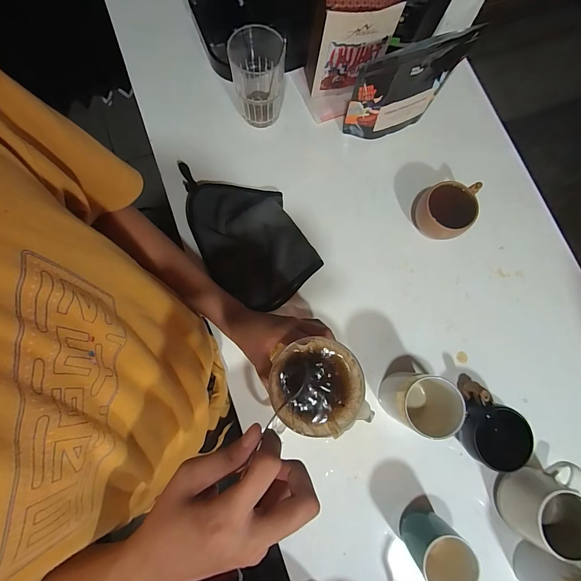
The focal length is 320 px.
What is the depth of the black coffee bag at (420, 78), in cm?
49.1
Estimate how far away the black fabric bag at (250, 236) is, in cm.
50.9
